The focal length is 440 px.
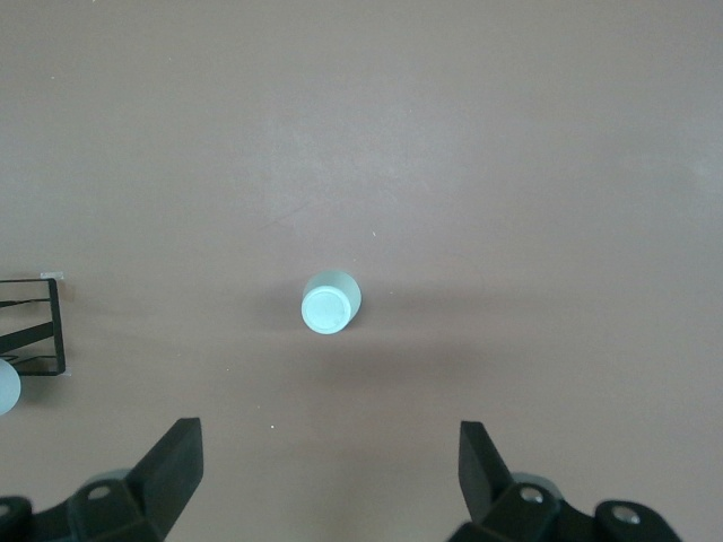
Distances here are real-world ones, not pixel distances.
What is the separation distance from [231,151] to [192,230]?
11.4 centimetres

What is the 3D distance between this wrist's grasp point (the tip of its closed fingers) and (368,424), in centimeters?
45.8

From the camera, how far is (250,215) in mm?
566

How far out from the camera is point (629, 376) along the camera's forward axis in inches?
22.98

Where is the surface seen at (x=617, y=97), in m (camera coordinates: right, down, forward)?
(0.316, -0.219, 0.542)

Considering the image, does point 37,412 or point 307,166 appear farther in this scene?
point 37,412

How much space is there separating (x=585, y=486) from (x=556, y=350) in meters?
0.202

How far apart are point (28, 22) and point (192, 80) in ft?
0.696

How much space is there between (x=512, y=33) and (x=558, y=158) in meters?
0.164

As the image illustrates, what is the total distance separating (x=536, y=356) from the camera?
0.583 m

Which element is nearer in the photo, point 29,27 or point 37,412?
point 29,27

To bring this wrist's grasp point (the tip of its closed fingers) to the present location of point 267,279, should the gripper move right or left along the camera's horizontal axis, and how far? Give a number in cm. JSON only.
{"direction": "left", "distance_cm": 11.7}

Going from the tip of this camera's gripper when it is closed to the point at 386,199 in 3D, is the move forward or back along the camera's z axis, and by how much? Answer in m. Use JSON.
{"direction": "forward", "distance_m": 0.397}

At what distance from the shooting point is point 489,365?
1.919 ft

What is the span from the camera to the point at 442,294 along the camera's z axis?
57.5 cm

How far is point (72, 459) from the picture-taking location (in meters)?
0.608

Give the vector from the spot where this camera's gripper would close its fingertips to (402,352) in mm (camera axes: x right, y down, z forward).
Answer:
(62, 47, 421)

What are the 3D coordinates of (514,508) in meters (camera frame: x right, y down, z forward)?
(0.035, 0.055, 0.100)

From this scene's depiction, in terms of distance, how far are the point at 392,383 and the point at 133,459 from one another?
14.91 inches

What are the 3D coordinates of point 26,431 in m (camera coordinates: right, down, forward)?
(-0.471, 0.222, 0.604)

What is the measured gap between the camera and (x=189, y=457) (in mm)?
139

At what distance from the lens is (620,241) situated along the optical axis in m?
0.563

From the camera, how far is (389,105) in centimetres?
54.7

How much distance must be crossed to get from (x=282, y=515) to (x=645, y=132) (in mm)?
706
